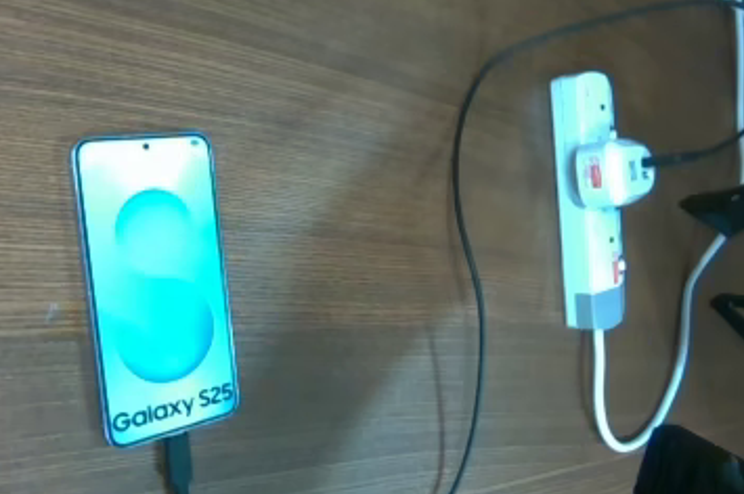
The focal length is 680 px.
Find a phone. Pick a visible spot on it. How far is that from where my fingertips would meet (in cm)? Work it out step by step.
Where the fingertips would meet: at (306, 461), depth ≈ 9.5 cm
Phone: at (147, 191), depth ≈ 32.9 cm
Forward = object depth - fingertip depth = 32.9 - 9.5 = 23.4 cm
Right of the fingertips ≈ -7.9 cm
Down from the fingertips ≈ -4.8 cm
Total distance = sqrt(forward^2 + right^2 + down^2) = sqrt(23.4^2 + (-7.9)^2 + (-4.8)^2) = 25.2 cm
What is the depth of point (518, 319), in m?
0.517
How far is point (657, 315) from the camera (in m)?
0.648
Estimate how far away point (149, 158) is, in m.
0.330
